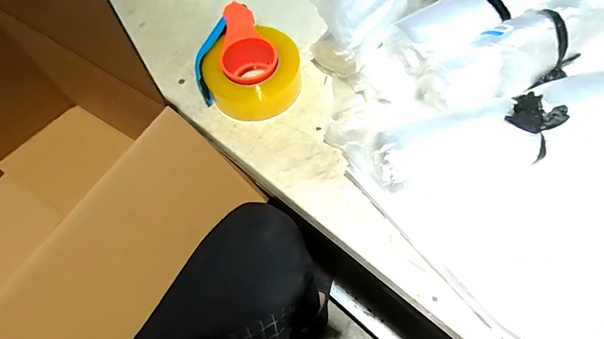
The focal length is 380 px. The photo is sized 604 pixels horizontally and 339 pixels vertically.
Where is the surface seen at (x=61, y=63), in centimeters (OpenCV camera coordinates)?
(-46.8, -20.7, 74.3)

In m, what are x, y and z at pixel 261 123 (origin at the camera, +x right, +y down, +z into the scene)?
(-0.056, -0.064, 0.524)

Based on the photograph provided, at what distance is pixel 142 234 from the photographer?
18.33 inches

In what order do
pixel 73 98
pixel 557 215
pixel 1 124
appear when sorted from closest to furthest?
pixel 557 215 < pixel 1 124 < pixel 73 98

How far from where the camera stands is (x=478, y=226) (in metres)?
0.422

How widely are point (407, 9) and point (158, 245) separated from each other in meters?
0.470

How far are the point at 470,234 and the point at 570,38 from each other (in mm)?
285

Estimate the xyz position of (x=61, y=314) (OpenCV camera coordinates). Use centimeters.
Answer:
(-26.0, 15.7, 41.3)

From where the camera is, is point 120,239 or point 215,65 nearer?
point 120,239

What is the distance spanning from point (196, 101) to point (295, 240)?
25.3 centimetres

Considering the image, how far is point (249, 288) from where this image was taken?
40.6cm

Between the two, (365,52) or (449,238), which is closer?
(449,238)

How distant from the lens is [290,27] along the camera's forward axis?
0.598 m

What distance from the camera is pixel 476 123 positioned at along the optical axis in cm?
42.1

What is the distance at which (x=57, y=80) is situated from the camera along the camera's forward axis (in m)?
0.758

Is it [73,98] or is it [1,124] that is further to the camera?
[73,98]

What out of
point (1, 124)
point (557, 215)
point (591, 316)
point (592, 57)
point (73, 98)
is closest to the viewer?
point (591, 316)

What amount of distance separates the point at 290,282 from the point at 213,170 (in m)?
0.186

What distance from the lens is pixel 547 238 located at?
40.7 centimetres

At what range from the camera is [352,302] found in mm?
801

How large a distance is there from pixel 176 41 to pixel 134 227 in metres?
0.302

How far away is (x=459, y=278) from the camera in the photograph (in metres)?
0.414

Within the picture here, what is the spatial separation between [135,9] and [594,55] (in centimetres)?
67.6
